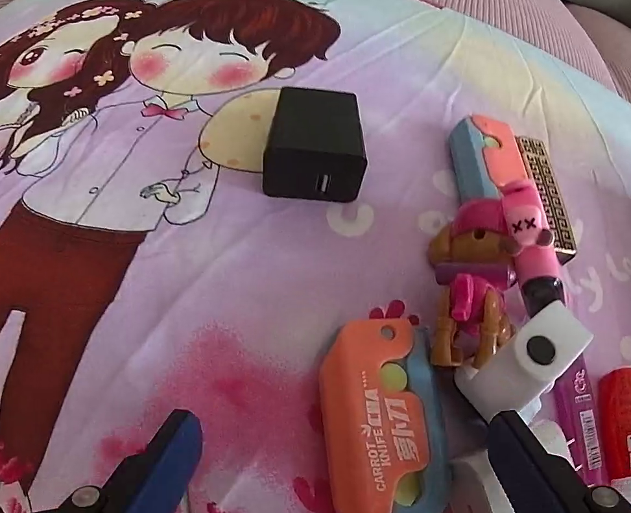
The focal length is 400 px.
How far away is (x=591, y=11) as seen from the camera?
2.018ft

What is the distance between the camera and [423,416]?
0.117 meters

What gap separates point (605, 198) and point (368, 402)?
222 mm

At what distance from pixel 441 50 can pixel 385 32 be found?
0.142 ft

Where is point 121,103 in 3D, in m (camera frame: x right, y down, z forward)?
(-0.110, -0.090, 0.197)

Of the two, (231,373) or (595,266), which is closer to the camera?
(231,373)

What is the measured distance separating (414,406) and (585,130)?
0.881ft

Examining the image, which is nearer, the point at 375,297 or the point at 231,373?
the point at 231,373

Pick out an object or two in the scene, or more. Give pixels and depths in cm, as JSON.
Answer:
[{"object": "white charger", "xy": [480, 511], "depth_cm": 10.1}, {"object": "orange carrot-knife toy", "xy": [383, 420], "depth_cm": 11.4}, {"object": "black charger cube", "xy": [314, 144], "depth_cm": 15.8}, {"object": "toy dog", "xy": [473, 303], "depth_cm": 11.9}]

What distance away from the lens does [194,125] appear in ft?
0.635

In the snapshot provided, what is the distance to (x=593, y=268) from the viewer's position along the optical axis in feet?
0.601

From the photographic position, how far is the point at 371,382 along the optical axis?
119mm

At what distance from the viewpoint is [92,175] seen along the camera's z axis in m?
0.170

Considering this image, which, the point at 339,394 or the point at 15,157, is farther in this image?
the point at 15,157

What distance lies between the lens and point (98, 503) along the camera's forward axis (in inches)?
2.50

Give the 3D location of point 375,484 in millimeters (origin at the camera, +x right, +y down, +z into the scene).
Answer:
(17, 67, 103)

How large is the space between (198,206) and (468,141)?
13.8cm

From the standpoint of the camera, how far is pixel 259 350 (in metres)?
0.139
